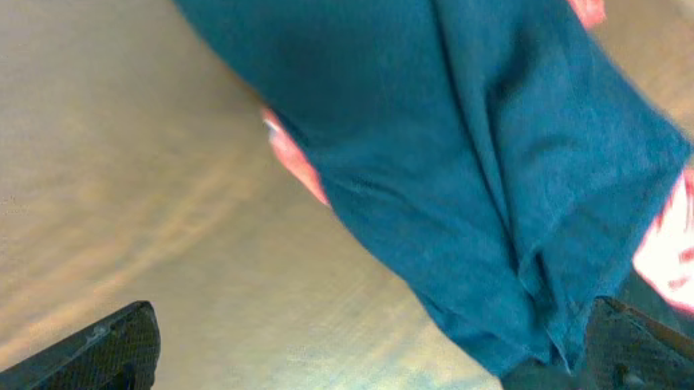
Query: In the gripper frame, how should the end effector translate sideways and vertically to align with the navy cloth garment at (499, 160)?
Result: right: 3.6 in, down: 1.8 in
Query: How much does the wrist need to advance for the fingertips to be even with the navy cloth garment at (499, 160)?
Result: 8.4 in
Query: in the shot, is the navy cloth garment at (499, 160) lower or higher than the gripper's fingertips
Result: higher
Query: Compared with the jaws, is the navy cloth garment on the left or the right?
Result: right
